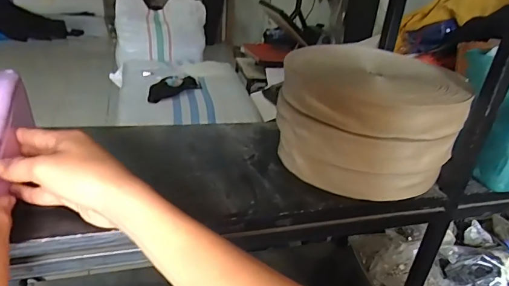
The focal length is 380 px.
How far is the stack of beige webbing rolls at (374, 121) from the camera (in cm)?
47.6
